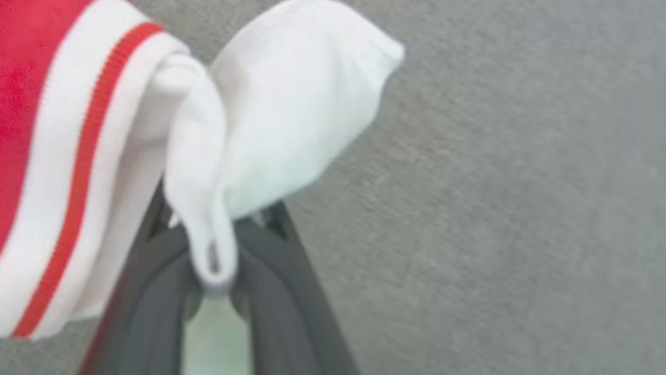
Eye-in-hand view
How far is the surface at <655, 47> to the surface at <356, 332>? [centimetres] 20.1
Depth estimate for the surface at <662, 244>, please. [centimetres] 25.4
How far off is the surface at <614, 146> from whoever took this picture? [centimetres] 24.9
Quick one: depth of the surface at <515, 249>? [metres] 0.215
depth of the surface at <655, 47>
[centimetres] 27.6
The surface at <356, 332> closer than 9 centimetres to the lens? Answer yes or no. no
